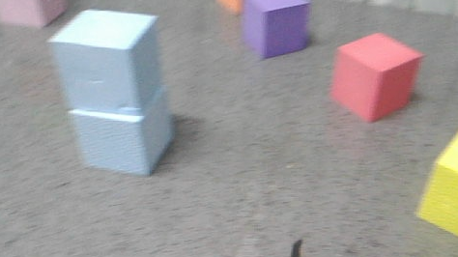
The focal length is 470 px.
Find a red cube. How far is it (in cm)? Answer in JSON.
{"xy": [375, 72], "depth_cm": 46.2}
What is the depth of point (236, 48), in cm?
60.4
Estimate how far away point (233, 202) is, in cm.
40.3
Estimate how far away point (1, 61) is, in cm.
55.9
